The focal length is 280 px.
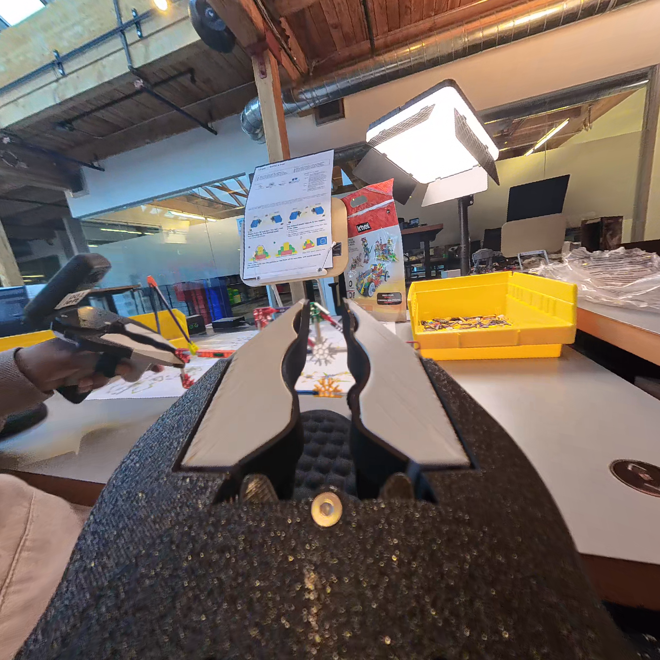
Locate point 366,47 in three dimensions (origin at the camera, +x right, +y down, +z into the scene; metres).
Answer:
(0.447, -3.443, 3.380)

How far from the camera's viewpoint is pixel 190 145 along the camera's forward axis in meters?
4.362

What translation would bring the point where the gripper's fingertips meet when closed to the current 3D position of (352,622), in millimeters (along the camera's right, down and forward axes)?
(3, 56, -113)

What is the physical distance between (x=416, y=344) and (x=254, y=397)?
380 millimetres

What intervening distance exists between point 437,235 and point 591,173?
1.829 m

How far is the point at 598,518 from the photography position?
16.6 cm

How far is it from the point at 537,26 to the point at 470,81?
29.17 inches

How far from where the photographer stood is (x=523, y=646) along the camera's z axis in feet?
0.123

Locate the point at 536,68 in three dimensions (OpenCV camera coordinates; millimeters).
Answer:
(2155, -2734, 2895)

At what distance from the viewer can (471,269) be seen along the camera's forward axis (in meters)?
1.907

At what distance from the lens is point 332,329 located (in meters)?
0.748

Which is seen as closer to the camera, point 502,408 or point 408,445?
point 408,445

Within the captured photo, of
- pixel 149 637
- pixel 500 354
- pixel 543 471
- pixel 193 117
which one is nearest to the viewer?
pixel 149 637

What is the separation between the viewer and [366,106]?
3555 millimetres

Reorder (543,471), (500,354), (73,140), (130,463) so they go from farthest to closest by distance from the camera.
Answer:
(73,140) → (500,354) → (543,471) → (130,463)

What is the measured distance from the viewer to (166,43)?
2.798 metres

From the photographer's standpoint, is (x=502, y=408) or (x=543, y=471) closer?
(x=543, y=471)

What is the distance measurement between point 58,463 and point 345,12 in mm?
4466

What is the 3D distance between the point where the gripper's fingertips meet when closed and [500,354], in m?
0.362

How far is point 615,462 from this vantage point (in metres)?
0.204

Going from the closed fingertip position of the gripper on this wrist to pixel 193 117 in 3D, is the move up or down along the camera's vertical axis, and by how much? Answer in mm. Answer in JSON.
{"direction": "up", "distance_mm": 2853}

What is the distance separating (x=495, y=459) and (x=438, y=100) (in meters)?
0.677

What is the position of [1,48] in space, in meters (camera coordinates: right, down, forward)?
(-3.943, -3.374, 3.321)

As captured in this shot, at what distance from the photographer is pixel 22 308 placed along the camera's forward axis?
9.972ft

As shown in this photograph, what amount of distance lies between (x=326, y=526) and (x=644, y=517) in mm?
230

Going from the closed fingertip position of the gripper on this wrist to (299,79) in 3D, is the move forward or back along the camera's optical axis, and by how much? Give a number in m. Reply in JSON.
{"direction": "forward", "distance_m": 2.851}

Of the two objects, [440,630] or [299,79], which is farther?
[299,79]
